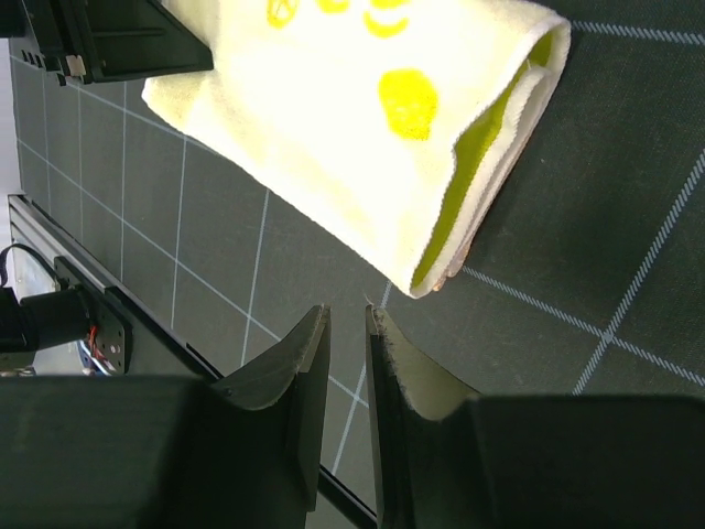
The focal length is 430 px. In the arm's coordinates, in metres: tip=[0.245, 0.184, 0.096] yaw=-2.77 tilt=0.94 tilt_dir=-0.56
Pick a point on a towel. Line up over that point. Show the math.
Towel: at (386, 115)
Spot straight below the gripper: (438, 284)
Error right in the picture ≈ -0.029 m
Error up in the picture ≈ 0.077 m
Picture right, in the arm's axes = (cos(yaw), sin(yaw)) = (cos(-2.77), sin(-2.77)) = (-0.932, -0.363)
Picture up, in the arm's axes = (-sin(yaw), cos(yaw)) = (0.363, -0.932)
Move = error right * picture right + error up * picture up = -0.029 * (-0.932, -0.363) + 0.077 * (0.363, -0.932) = (0.055, -0.061) m
Goal = tip + move = (0.245, 0.184) + (0.055, -0.061) = (0.300, 0.123) m
Distance to move = sqrt(0.055^2 + (-0.061)^2) = 0.082 m
Lined up before the move (within 0.02 m)? 0.082 >= 0.02, so no
